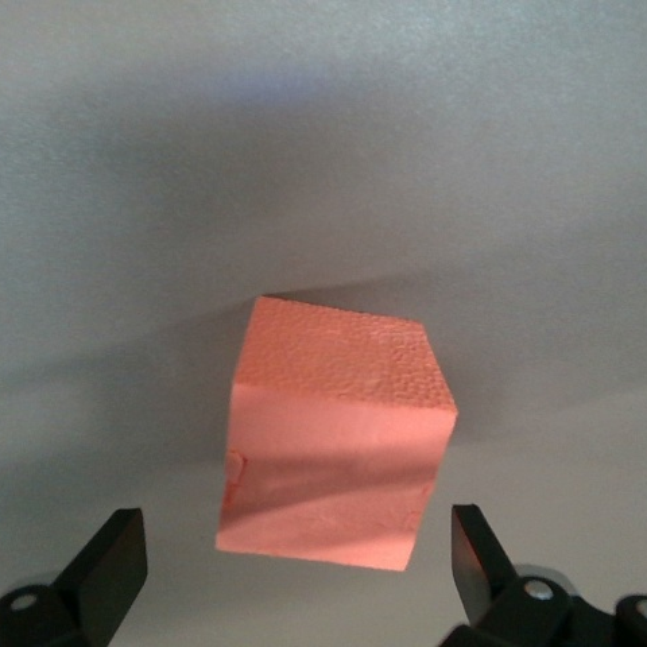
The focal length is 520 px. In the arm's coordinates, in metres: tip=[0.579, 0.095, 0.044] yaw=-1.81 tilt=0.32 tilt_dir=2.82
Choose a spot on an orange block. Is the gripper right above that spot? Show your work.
Orange block: at (344, 411)
Spot straight below the gripper: (299, 515)
Gap right in the picture ≈ 0.014 m
Gap up in the picture ≈ 0.043 m
Picture right, in the arm's axes = (cos(yaw), sin(yaw)) = (cos(-1.81), sin(-1.81)) = (-0.237, -0.972)
Picture up, in the arm's axes = (-sin(yaw), cos(yaw)) = (0.972, -0.237)
Move = gap right · picture right + gap up · picture up = 0.014 · (-0.237, -0.972) + 0.043 · (0.972, -0.237) = (0.038, -0.024) m
Target = tip + move = (0.579, 0.095) + (0.038, -0.024) = (0.617, 0.071) m
Distance to move = √(0.038² + (-0.024)²) = 0.045 m
Lined up (within 0.02 m)? 0.045 ≥ 0.02, so no
